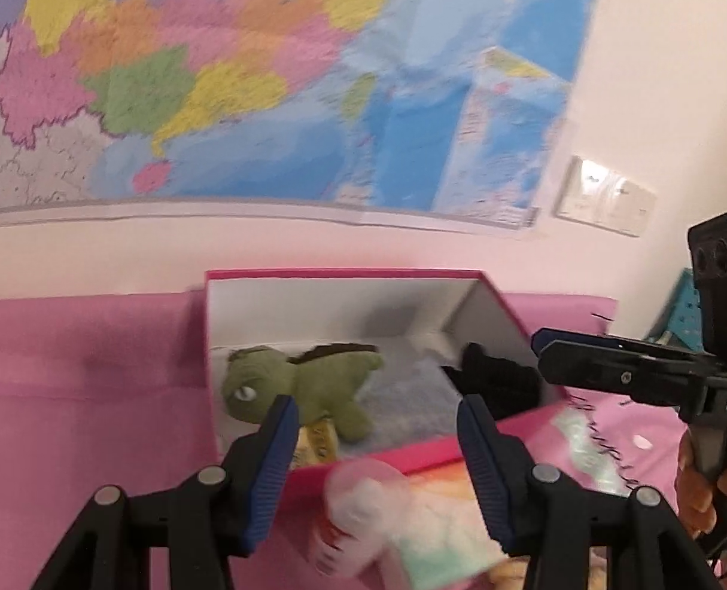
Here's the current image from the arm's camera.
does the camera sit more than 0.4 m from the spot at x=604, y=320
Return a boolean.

true

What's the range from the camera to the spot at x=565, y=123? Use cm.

34.4 cm

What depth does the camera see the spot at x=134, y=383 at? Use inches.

11.7 in

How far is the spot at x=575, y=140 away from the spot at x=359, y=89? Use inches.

10.7 in

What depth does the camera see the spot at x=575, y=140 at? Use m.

0.362 m

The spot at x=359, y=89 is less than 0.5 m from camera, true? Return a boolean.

true

